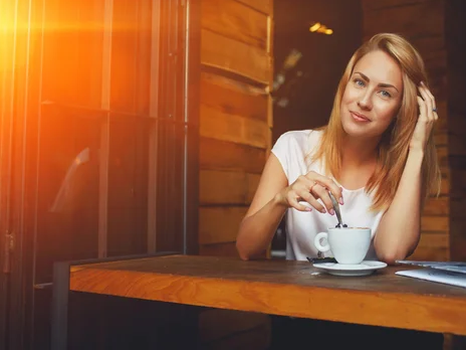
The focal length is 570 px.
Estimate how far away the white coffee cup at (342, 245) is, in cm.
122.9
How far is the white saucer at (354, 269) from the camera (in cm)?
119.2
